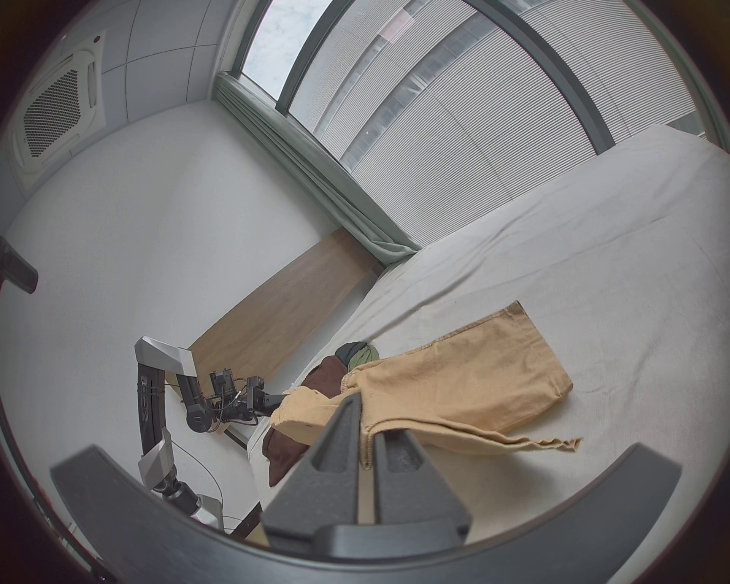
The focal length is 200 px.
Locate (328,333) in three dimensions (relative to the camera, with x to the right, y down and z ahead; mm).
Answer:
(-209, 241, 1162)

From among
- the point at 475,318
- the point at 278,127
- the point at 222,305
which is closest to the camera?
the point at 475,318

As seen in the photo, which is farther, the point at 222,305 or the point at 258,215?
the point at 258,215

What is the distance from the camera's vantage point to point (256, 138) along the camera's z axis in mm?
1268

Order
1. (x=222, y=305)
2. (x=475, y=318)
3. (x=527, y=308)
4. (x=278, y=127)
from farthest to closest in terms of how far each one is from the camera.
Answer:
(x=278, y=127), (x=222, y=305), (x=475, y=318), (x=527, y=308)

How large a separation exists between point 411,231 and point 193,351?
1457mm

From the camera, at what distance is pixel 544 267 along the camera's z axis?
0.347m

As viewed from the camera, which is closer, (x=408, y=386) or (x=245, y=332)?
(x=408, y=386)

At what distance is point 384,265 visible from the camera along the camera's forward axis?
1.504 meters

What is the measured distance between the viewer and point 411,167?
1037mm

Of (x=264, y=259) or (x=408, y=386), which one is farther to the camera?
(x=264, y=259)

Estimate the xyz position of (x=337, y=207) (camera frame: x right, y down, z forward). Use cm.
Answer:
(-17.9, -60.2, 130.8)

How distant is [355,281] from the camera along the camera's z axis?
4.486 feet

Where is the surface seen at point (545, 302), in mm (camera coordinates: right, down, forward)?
(344, 17, 290)

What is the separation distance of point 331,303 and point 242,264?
22.81 inches

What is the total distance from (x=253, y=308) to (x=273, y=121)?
52.13 inches

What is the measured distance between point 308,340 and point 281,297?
284mm

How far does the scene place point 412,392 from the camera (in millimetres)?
346

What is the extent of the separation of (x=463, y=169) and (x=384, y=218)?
0.577 meters

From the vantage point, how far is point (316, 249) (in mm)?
1291

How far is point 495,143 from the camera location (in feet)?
2.378

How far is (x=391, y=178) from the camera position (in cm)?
114.3

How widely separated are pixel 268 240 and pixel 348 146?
0.829 meters
